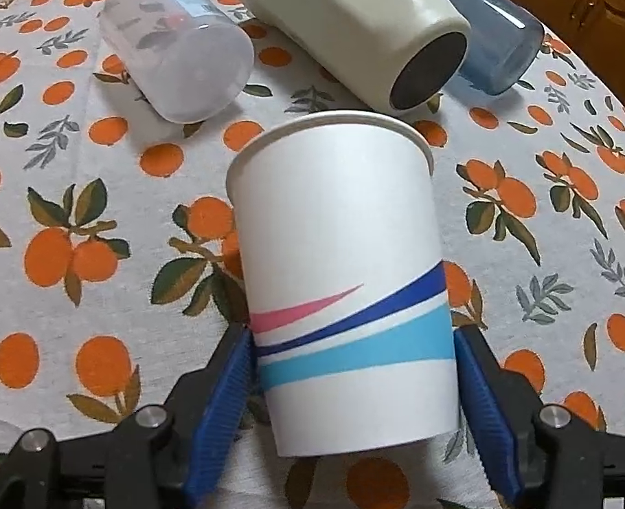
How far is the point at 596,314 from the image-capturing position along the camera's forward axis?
0.562ft

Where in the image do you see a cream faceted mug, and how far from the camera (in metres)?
[352,1], 0.174 metres

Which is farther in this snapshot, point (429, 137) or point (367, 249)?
point (429, 137)

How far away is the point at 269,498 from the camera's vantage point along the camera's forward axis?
117 millimetres

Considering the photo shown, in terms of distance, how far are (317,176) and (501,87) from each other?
20.7 cm

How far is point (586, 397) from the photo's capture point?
5.80 inches

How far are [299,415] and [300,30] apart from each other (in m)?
0.19

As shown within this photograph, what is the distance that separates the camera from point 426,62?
184mm

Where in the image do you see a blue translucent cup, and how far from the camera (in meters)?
[490,42], 0.217 meters

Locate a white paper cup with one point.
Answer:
(352,276)

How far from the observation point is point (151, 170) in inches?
7.01

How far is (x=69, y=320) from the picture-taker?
5.36 inches

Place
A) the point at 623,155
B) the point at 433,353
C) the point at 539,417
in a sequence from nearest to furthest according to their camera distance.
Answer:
the point at 539,417, the point at 433,353, the point at 623,155

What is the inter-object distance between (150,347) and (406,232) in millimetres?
95

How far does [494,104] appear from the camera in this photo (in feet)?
0.82

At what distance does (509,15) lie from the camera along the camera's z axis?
21.2 cm

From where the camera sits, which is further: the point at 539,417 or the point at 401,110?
the point at 401,110

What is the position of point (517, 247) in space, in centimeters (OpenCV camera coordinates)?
(9.8, -0.2, 18.6)

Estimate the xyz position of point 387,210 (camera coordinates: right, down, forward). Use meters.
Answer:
(0.018, -0.011, 0.102)

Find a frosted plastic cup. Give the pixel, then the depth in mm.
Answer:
(174, 42), 158 mm

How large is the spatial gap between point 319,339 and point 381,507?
0.07m
